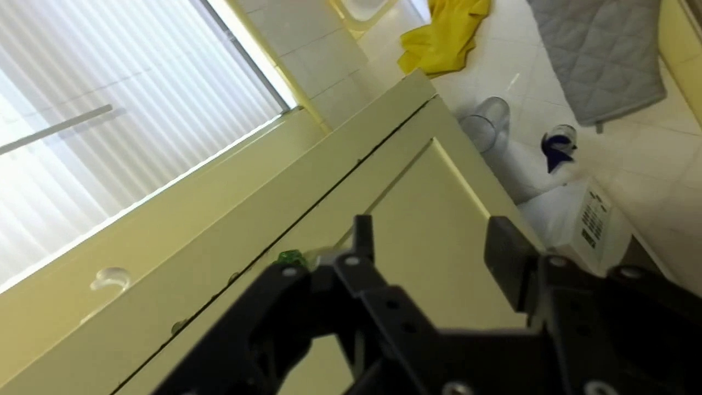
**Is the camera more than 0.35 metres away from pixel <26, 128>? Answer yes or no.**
yes

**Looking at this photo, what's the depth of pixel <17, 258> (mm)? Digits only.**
491

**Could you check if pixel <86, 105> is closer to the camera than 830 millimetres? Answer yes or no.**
yes

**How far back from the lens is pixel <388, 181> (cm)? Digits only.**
46.1

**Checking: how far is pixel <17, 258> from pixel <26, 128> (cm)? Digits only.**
17.7

